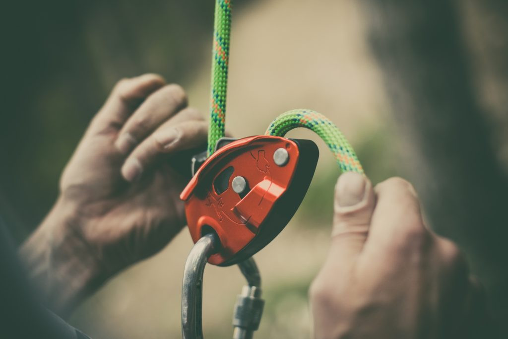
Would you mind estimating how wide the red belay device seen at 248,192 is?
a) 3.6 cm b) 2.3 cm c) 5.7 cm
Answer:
c
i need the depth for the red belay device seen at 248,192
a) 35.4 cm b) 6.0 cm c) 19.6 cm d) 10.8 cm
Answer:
a
